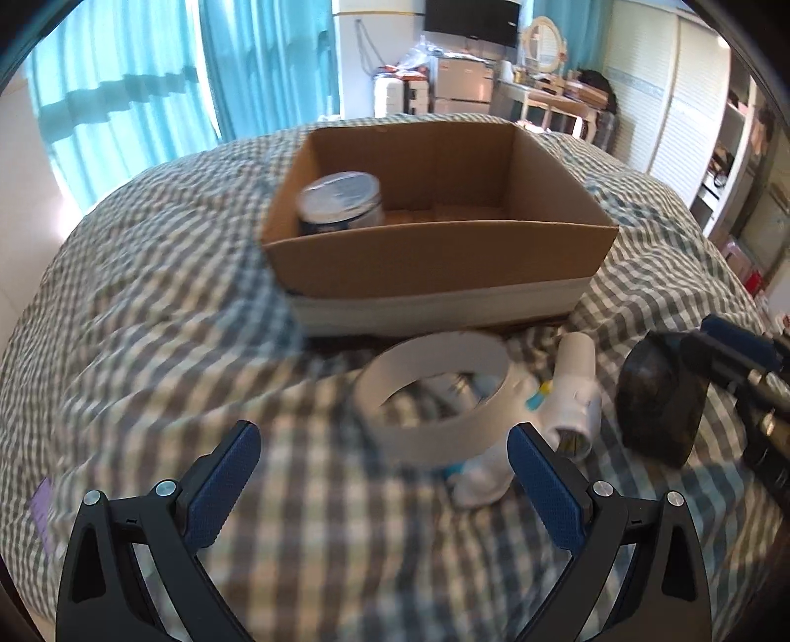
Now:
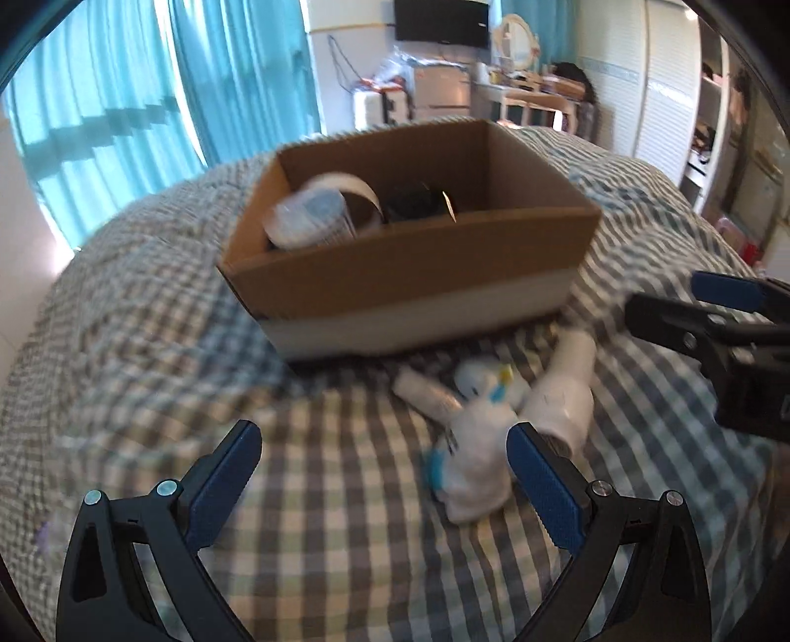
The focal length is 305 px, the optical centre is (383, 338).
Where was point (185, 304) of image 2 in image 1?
[206, 274]
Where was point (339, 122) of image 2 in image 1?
[359, 106]
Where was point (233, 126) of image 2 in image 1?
[252, 100]
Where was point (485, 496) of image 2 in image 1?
[491, 478]
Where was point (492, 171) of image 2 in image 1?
[515, 174]
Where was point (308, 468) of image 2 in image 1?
[328, 441]
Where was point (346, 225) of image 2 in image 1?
[377, 212]
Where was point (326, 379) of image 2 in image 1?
[344, 358]
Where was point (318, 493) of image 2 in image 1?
[338, 465]
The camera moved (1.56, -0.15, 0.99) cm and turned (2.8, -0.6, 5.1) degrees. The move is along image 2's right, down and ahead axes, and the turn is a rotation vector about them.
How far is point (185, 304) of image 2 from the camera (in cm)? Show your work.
In image 1: (206, 274)
Lens distortion: too large to triangulate
Estimated depth ≈ 21.7 cm
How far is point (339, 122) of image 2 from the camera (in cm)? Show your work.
In image 1: (359, 106)
Lens distortion: too large to triangulate
Estimated depth ≈ 178.6 cm
